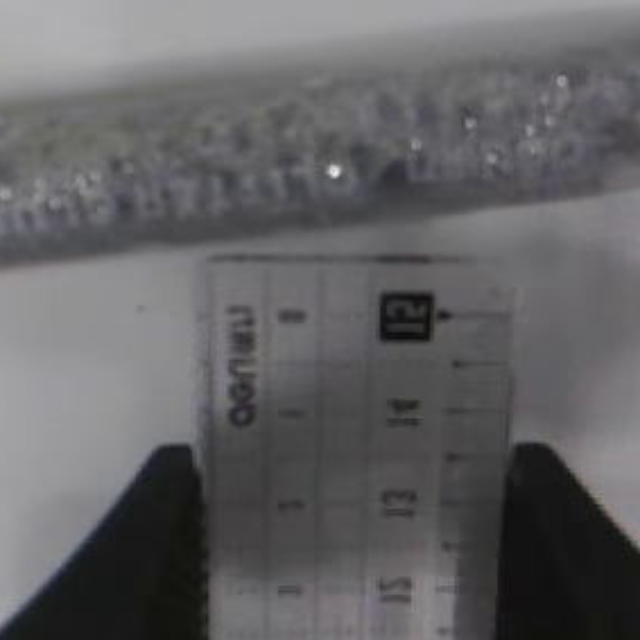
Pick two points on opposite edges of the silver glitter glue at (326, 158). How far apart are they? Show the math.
True size ~ 1.3 cm
Endpoints: (316, 79), (334, 222)
Size in pixels = sqrt((334 - 316)**2 + (222 - 79)**2) = 144 px
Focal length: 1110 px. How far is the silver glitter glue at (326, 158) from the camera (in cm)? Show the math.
Distance = focal length * true size / size in pixels = 1110 * 1.3 / 144 = 10.0 cm
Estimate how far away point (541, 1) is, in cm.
10.6
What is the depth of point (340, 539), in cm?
11.1
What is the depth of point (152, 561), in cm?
9.1
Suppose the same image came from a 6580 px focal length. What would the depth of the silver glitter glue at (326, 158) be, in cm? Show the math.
Distance = focal length * true size / size in pixels = 6580 * 1.3 / 144 = 59.4 cm
